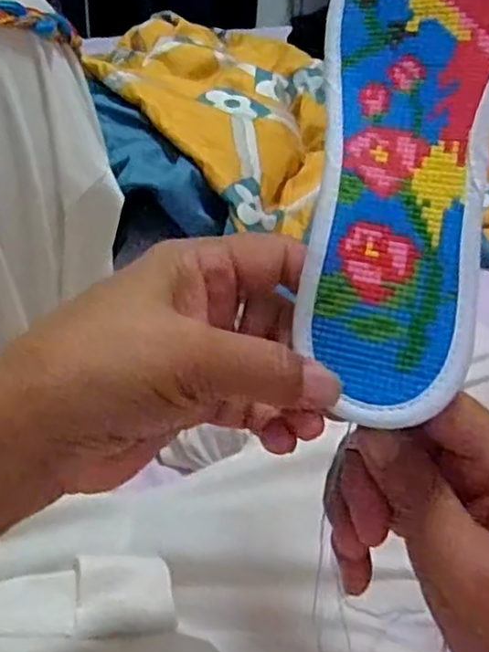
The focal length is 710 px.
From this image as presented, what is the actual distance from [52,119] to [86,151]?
0.03 m

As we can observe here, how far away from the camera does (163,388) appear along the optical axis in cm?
21.3

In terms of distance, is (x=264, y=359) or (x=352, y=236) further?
(x=352, y=236)

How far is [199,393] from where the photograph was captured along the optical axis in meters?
0.22

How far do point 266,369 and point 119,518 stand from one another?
20.0cm

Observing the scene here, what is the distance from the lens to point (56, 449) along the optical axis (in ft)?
0.71

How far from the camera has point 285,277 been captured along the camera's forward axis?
0.26 meters

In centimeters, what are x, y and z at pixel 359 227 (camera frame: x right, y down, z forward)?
(4.2, -3.6, 25.9)

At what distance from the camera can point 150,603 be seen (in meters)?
0.35

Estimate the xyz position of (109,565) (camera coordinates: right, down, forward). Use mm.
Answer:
(-65, 112, 356)

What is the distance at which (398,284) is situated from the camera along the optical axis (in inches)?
10.03

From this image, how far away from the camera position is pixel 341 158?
0.27m

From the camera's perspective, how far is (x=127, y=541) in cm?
39.0

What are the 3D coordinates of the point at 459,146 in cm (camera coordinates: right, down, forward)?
(7.9, -6.6, 26.0)

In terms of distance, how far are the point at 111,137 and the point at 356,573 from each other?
0.68m

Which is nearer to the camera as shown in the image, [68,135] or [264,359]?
[264,359]

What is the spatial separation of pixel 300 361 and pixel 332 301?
0.096ft

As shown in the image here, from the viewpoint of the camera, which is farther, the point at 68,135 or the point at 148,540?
the point at 148,540

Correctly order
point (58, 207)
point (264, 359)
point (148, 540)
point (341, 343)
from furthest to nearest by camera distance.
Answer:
point (148, 540), point (58, 207), point (341, 343), point (264, 359)

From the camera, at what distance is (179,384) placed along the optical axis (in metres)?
0.21

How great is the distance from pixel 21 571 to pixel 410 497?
19.9 centimetres

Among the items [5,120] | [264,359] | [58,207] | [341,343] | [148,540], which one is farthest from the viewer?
[148,540]

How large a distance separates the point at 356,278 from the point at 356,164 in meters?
0.04
